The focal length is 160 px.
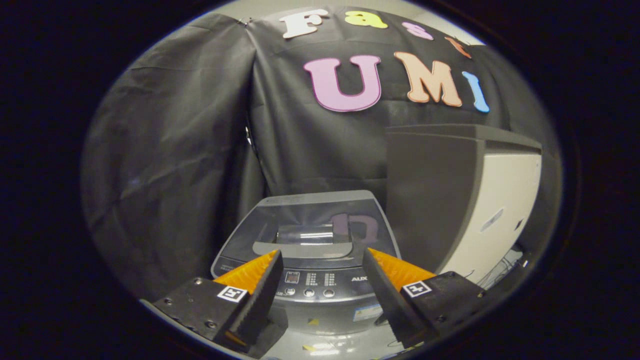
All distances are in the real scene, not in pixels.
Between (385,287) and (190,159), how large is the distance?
22.01 inches

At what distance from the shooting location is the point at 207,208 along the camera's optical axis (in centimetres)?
43.1

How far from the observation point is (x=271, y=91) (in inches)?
20.14

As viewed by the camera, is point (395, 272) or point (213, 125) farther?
point (213, 125)

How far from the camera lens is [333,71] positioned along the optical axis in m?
0.464

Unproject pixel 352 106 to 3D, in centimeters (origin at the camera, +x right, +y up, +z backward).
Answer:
(9.9, 33.4, -52.6)

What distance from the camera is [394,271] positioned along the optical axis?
9.5cm

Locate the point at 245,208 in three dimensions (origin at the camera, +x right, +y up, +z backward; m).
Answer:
(-0.305, -0.094, -0.576)

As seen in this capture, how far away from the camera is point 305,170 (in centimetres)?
64.0

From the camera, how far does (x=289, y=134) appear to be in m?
0.587

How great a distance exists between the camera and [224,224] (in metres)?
0.497

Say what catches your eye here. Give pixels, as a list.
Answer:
- closed washing machine lid [306, 227]
- small grey top-loading washing machine [310, 285]
- tall grey-and-white cabinet [465, 199]

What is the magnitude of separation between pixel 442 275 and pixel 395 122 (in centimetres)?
60.4

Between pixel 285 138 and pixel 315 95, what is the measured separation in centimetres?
22.1

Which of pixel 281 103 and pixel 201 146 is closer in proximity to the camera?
pixel 201 146

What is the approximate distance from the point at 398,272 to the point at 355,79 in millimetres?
650

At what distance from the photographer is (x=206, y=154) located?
419 mm
